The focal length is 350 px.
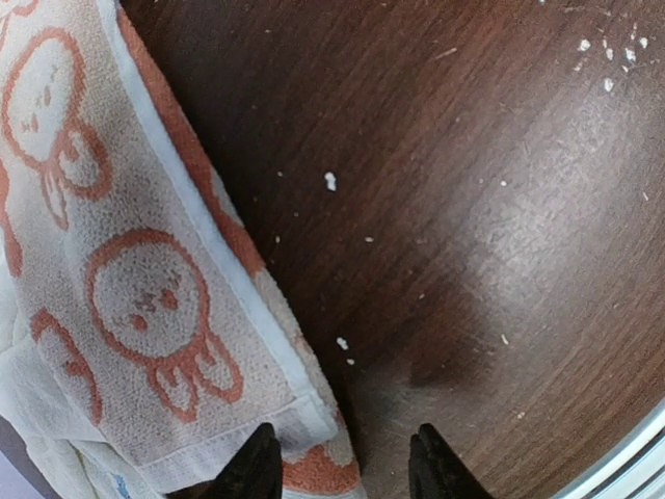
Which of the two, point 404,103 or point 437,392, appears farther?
point 437,392

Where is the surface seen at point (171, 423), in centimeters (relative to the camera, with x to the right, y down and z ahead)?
(-6.0, 5.8, 10.4)

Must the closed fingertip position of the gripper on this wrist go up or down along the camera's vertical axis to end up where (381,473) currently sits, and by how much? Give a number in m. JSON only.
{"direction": "down", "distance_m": 0.033}

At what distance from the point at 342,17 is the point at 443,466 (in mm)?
118

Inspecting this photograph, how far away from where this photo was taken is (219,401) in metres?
0.10

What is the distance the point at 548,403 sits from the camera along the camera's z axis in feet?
0.33

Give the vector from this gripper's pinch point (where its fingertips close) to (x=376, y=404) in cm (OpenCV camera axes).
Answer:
(1.1, -0.3, 2.0)

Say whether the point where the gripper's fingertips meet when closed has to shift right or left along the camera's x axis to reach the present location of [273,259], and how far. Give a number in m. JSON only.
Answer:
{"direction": "left", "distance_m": 0.022}

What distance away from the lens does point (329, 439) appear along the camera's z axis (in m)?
0.10

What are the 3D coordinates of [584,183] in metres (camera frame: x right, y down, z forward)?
(0.069, -0.022, 0.082)

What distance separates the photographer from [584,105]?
2.98 inches

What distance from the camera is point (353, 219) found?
0.320 feet

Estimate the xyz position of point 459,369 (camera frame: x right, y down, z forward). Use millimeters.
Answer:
(38, 35, 104)

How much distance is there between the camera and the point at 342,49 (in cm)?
8.5

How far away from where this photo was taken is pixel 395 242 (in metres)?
0.10

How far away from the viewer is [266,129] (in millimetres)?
95

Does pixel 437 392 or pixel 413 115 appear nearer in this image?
pixel 413 115

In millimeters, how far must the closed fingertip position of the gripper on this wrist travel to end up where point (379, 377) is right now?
25

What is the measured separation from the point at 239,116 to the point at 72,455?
233mm

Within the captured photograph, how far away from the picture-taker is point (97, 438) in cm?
13.7

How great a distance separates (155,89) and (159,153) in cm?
2.2

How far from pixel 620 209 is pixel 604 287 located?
2.5 centimetres

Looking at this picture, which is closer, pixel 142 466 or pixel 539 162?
pixel 539 162

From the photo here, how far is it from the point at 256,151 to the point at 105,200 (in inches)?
1.92
